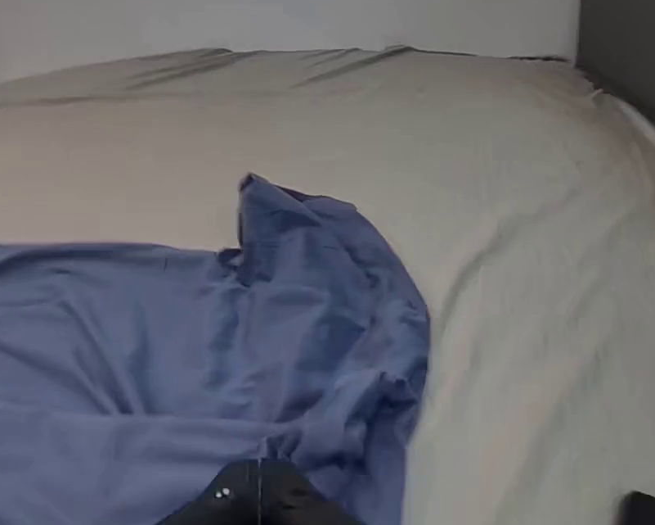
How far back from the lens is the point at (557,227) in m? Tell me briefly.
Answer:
Depth: 0.510m.
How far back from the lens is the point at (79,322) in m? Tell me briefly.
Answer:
Depth: 0.375m.
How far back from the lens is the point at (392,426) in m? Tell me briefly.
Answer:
Depth: 0.306m.
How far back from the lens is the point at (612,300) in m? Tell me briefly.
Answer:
Depth: 0.411m.
